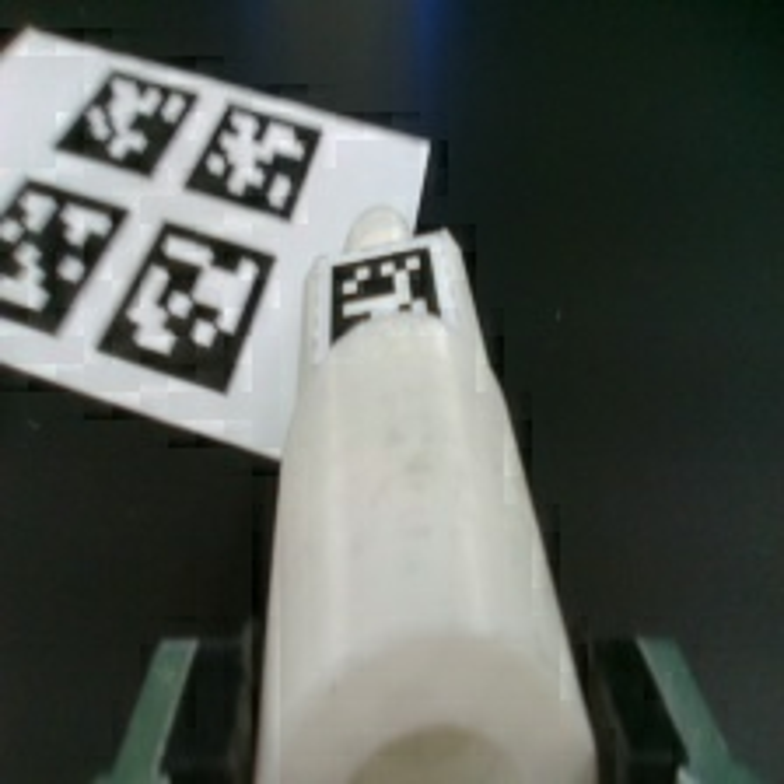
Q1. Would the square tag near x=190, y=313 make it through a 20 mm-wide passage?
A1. No.

